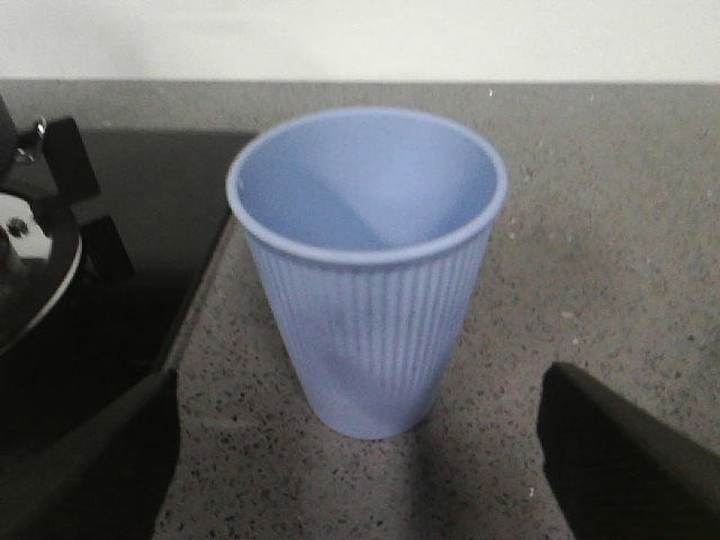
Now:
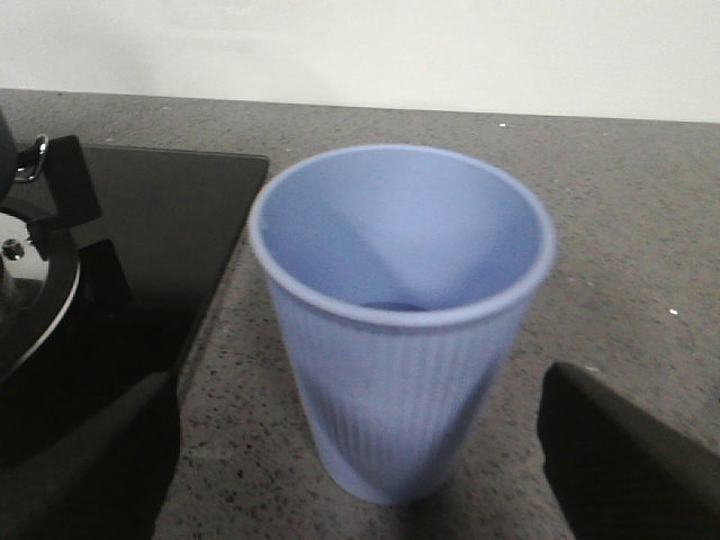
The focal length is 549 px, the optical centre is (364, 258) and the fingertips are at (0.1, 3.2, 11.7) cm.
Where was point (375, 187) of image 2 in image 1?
[347, 148]
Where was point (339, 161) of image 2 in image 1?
[313, 126]
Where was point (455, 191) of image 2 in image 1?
[422, 150]
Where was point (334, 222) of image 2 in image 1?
[311, 182]
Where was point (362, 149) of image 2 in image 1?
[335, 114]
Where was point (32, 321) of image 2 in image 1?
[35, 294]
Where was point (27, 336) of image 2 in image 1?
[29, 310]
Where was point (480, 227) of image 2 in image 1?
[446, 181]
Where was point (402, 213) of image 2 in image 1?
[374, 171]
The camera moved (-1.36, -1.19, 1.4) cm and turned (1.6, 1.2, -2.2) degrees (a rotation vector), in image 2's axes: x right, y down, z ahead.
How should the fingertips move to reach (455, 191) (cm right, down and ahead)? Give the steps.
In image 1: (422, 150)
Lens distortion: small
With the camera's turn undone = (422, 150) rotated by (-1.6, -1.2, 2.2) degrees = (414, 168)
Shift in x = 414 - 455 = -41 px
Pixels from centre = 414 - 364 = 50 px
Depth = (focal length · move right - pixels from centre · move ahead) / shift = (549 · (-1.36) - 50 · 1.4) / (-41) = (-746.64 - 70) / (-41) = -816.64 / (-41) = 19.9 cm
Right of the camera = (x - centre x) · depth / focal length = (455 - 364) · 19.9 / 549 = 3.3 cm
Down from the camera = (y - centre y) · depth / focal length = (191 - 258) · 19.9 / 549 = -2.4 cm
From the fingertips = (right, down, depth) - fingertips = (3.3, -2.4, 19.9) - (0.1, 3.2, 11.7) = (3.2, -5.6, 8.2) cm
Would the fingertips close on that exact spot? no
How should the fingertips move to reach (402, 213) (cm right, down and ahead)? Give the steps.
In image 1: (374, 171)
Lens distortion: small
With the camera's turn undone = (374, 171) rotated by (-1.6, -1.2, 2.2) degrees = (366, 187)
Shift in x = 366 - 402 = -36 px
Pixels from centre = 366 - 364 = 2 px
Depth = (focal length · move right - pixels from centre · move ahead) / shift = (549 · (-1.36) - 2 · 1.4) / (-36) = (-746.64 - 2.8) / (-36) = -749.44 / (-36) = 20.8 cm
Right of the camera = (x - centre x) · depth / focal length = (402 - 364) · 20.8 / 549 = 1.4 cm
Down from the camera = (y - centre y) · depth / focal length = (213 - 258) · 20.8 / 549 = -1.7 cm
From the fingertips = (right, down, depth) - fingertips = (1.4, -1.7, 20.8) - (0.1, 3.2, 11.7) = (1.3, -4.9, 9.1) cm
Would the fingertips close on that exact spot? no
